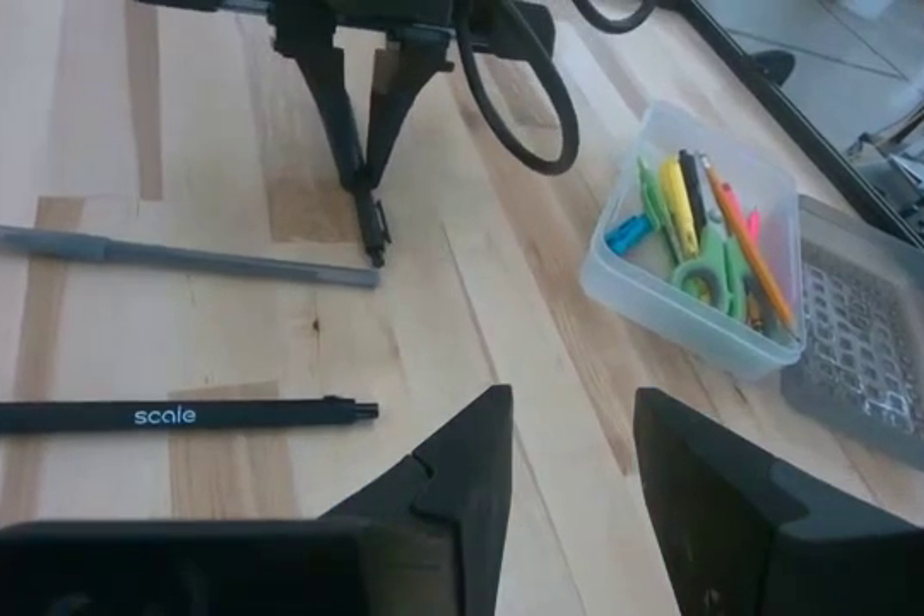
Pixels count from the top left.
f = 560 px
[request] Sweeping your gaze down the frame from its upper edge, which would you notice first, the black pen at (2, 418) or the grey pen at (79, 247)?
[reply] the grey pen
[request] Would pushing the orange pencil at (736, 225) to the left, as seen from the camera, move it toward the grey pen at (79, 247)?
[reply] yes
[request] Is the grey pen at (79, 247) lost if only the left half of the frame is kept?
[reply] no
[request] Going by the picture, should the black pen at (2, 418) be shifted right or left to make it less off-centre?
[reply] right
[request] Suppose a laser rangefinder on the camera measures both. Which reflection returns sooner, the grey pen at (79, 247) or the orange pencil at (736, 225)?
[reply] the grey pen
[request] If the camera fired its flash, would the black pen at (2, 418) catch more of that light than the orange pencil at (736, 225)?
[reply] yes
